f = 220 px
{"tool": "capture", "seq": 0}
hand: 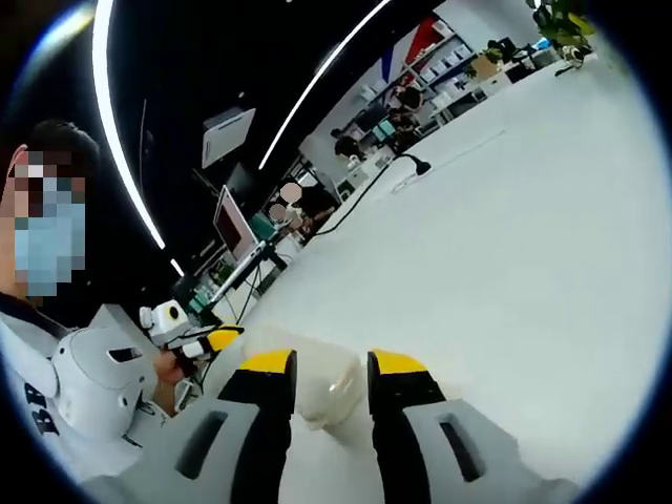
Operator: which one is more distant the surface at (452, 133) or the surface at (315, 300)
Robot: the surface at (452, 133)
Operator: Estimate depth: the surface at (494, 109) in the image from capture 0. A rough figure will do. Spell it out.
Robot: three hundred ninety-five millimetres
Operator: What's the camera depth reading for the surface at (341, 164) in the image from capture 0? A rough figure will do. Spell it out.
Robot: five thousand fifty-six millimetres
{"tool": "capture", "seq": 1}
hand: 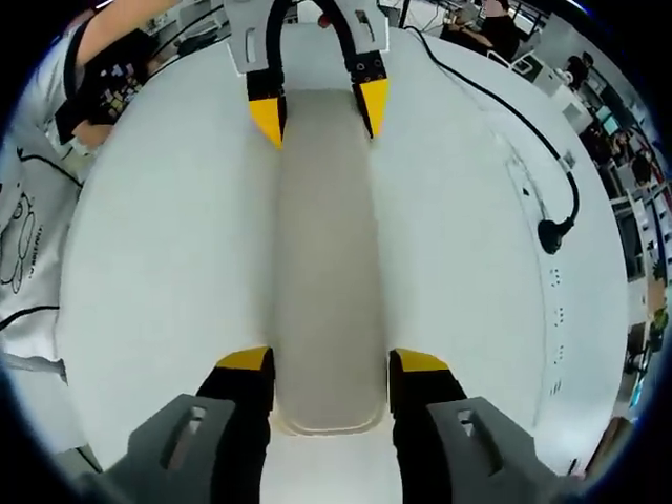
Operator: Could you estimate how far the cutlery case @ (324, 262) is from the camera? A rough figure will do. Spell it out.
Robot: one hundred five millimetres
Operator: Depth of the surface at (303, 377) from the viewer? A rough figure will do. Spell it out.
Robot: eighty-seven millimetres
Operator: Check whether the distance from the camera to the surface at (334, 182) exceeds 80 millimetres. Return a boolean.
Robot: true
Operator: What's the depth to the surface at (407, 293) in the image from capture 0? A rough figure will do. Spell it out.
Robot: one hundred eighty-one millimetres
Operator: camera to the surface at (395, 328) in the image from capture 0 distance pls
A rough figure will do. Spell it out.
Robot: one hundred fifty-seven millimetres
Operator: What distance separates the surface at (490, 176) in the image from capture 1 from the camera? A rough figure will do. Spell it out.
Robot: one hundred sixty-five millimetres
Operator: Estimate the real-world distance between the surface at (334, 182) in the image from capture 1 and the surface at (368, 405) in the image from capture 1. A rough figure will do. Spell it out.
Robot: one hundred fifteen millimetres
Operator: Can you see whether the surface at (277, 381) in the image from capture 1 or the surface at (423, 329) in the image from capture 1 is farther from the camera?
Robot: the surface at (423, 329) in the image from capture 1
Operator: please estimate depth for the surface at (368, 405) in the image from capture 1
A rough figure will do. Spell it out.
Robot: eighty-two millimetres
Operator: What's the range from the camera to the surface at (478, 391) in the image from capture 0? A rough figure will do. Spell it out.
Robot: seventy-two millimetres
